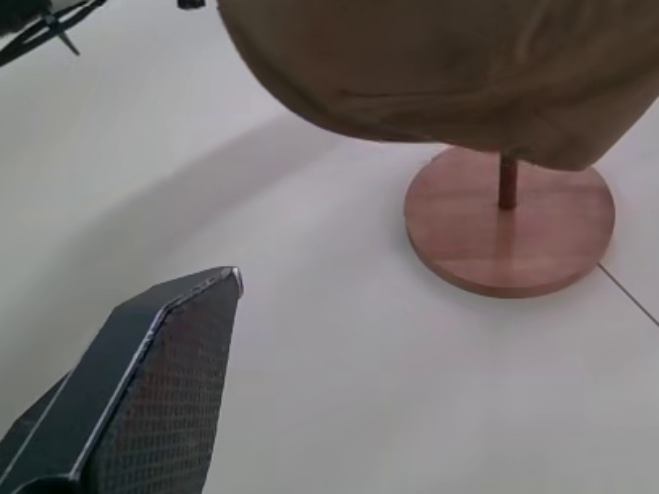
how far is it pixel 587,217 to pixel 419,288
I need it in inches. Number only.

4.7

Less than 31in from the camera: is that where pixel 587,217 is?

Yes.

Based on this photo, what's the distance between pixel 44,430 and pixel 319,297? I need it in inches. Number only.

13.1

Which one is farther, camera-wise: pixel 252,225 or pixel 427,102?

pixel 252,225

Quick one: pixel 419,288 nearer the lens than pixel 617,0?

No.

